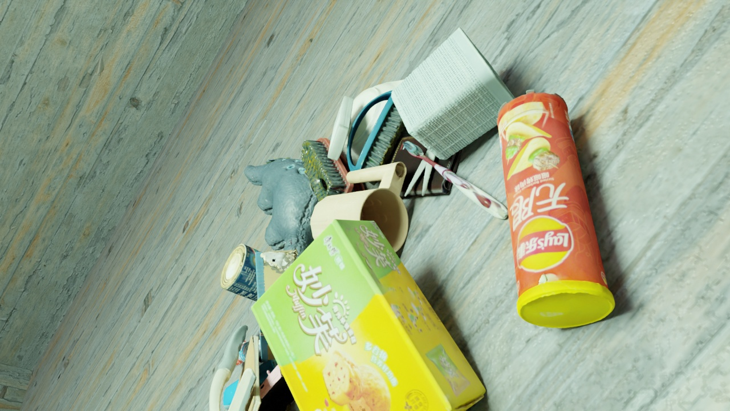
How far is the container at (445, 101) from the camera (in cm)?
60.6
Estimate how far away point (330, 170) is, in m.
0.781
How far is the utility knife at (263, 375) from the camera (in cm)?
80.1
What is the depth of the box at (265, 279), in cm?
71.1
